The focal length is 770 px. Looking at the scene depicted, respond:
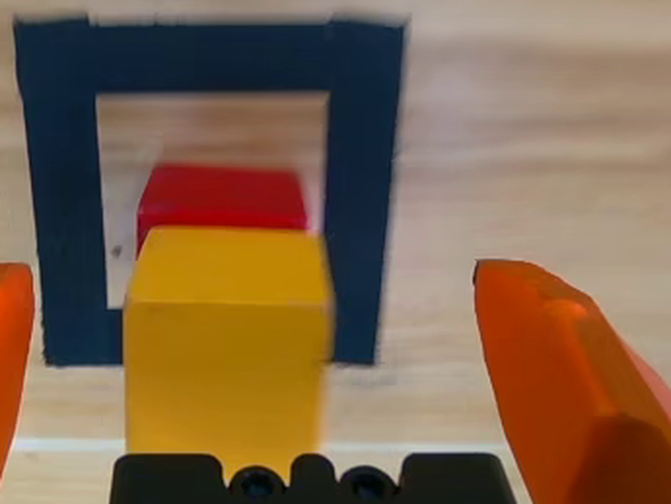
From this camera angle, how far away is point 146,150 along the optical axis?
0.672ft

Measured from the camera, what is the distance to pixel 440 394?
244 millimetres

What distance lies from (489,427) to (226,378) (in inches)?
5.15

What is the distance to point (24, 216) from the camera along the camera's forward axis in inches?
8.17

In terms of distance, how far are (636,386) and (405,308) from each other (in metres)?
0.120

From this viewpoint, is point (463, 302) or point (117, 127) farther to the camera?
point (463, 302)

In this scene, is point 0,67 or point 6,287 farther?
point 0,67

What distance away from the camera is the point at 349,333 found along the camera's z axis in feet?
0.763

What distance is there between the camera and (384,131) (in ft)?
0.692

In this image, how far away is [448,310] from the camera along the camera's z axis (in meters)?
0.233

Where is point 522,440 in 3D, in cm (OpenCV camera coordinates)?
(3.1, 3.2, 13.5)

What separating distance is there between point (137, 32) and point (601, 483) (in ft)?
0.489

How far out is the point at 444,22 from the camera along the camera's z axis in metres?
0.202

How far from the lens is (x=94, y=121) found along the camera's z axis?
0.200m

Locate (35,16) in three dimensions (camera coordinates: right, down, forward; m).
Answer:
(-0.077, -0.061, 0.188)

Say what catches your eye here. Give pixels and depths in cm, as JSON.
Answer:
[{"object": "yellow cube", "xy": [226, 349], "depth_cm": 14.1}, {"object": "tape rectangle", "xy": [55, 193], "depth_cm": 20.6}, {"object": "red cube", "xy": [222, 197], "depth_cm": 19.9}]

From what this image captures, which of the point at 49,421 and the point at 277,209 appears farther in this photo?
the point at 49,421

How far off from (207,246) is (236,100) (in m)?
0.056
